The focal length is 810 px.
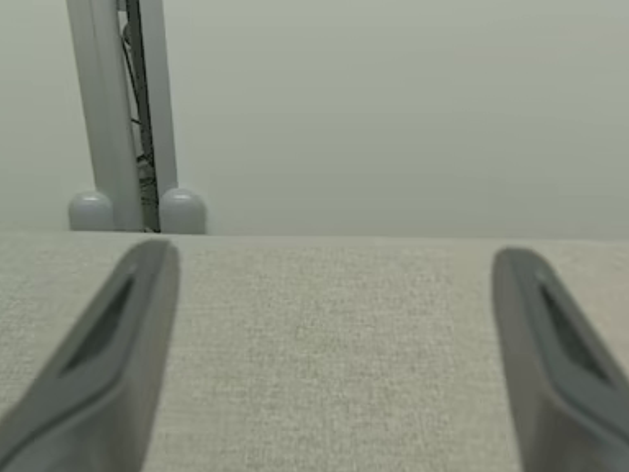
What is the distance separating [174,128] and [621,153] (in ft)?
1.21

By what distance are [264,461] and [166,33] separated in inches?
17.66

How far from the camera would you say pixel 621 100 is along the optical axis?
626 mm

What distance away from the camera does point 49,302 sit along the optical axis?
0.33m

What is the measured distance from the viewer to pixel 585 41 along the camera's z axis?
0.60 meters

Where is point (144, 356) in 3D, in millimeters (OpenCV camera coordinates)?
(-19, 13, 90)

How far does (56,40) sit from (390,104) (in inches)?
10.36

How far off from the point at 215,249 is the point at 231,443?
14.2 centimetres

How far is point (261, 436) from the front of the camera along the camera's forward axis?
0.834 ft

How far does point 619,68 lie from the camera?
613mm

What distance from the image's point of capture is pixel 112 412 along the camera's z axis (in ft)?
0.26

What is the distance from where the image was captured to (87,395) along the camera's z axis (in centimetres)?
8.0

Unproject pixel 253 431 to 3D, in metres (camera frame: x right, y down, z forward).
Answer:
(-0.019, 0.062, 0.257)

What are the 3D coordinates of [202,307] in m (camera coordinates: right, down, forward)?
(-0.045, 0.028, 0.325)

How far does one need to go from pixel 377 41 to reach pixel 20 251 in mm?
336

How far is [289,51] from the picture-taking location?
62.3 centimetres

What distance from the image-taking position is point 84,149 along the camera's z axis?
26.10 inches
